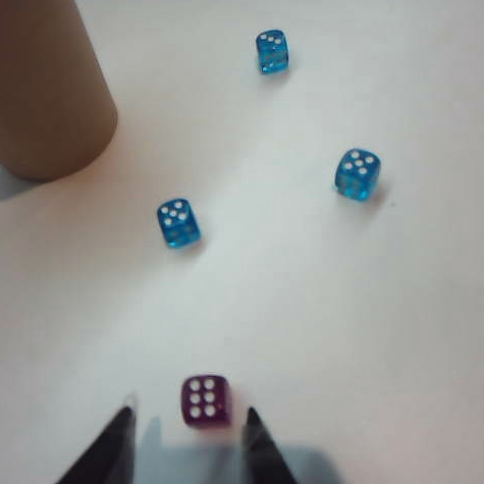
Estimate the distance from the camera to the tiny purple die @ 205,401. It's about 0.121m away.
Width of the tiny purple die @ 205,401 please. The tiny purple die @ 205,401: about 0.013m.
